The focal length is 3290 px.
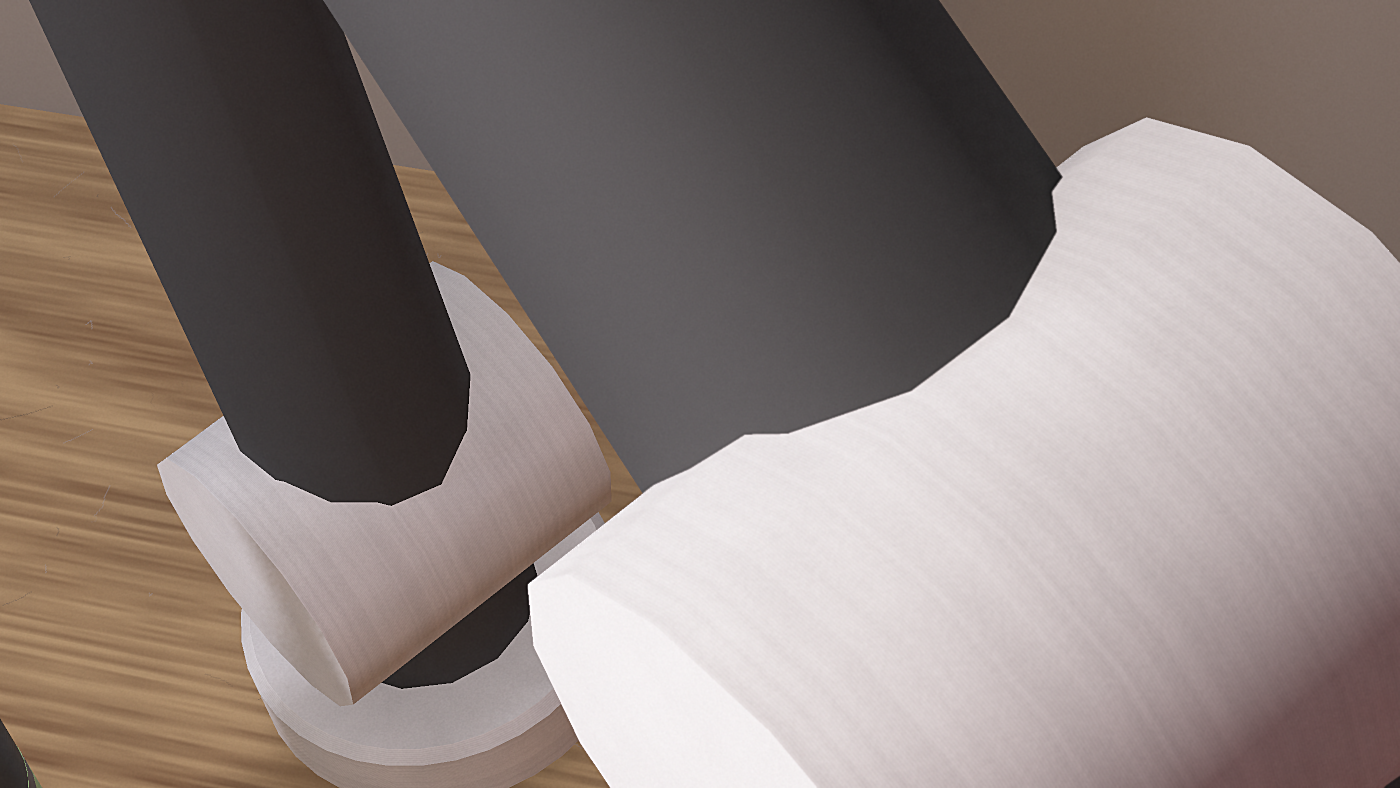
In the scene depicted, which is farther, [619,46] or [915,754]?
[619,46]

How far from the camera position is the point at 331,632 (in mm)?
1006

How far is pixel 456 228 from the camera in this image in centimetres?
125.1

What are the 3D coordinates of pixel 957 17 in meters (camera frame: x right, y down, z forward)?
(0.087, -0.127, 1.106)

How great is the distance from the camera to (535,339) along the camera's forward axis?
121.5 cm

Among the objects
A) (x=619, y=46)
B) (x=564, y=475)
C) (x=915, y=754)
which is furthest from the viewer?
(x=564, y=475)

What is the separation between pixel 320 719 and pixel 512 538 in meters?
0.105

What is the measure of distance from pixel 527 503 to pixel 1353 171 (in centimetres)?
30.5

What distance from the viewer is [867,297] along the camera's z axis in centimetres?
43.8

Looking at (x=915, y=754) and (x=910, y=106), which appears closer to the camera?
(x=915, y=754)

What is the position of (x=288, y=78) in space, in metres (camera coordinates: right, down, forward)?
(-0.110, -0.085, 0.883)

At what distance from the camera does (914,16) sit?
0.463 meters

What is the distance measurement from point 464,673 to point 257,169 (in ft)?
0.825

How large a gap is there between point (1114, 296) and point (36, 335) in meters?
0.868

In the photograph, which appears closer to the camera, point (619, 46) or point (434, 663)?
point (619, 46)

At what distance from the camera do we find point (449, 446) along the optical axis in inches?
39.91

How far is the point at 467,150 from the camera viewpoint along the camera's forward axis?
467 mm

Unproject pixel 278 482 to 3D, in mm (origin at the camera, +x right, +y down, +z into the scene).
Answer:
(-129, 27, 1006)

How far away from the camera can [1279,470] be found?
0.425 metres

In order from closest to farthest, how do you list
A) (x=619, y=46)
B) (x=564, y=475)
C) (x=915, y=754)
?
(x=915, y=754)
(x=619, y=46)
(x=564, y=475)

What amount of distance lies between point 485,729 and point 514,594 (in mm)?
45

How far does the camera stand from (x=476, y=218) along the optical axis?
0.474 m
